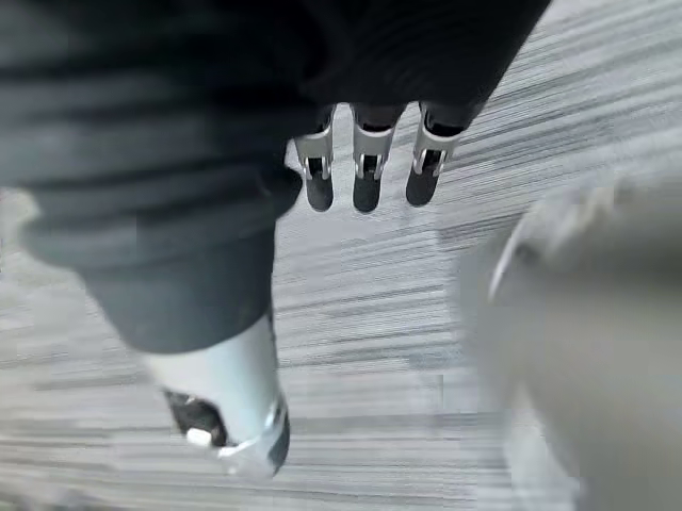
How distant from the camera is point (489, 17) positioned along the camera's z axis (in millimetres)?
54

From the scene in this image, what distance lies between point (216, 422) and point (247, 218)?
5.0 centimetres

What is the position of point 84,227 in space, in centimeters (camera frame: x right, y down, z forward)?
(-4.1, -0.7, 5.3)

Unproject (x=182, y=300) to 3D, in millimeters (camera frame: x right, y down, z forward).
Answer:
(-29, 6, 63)

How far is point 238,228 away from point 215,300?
16 millimetres

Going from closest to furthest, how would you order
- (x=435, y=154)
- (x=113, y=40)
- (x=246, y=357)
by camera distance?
(x=113, y=40) → (x=246, y=357) → (x=435, y=154)

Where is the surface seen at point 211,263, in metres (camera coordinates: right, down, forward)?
(-0.023, -0.001, 0.062)

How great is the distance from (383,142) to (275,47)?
98 mm

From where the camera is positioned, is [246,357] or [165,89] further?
[246,357]

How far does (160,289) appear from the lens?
0.199ft

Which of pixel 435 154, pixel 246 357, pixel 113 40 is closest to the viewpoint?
pixel 113 40

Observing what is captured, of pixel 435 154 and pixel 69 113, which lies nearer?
pixel 69 113

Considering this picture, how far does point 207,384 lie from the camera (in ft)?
0.233

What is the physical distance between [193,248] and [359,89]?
0.151 feet

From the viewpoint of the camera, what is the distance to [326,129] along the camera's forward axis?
12.5 cm

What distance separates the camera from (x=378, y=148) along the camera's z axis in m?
0.147

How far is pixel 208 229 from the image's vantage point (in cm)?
5.8

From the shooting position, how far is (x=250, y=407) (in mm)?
78

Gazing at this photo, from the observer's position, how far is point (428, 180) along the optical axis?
15.7 cm

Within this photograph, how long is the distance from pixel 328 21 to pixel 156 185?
0.126 ft

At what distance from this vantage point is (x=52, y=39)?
3.9 centimetres
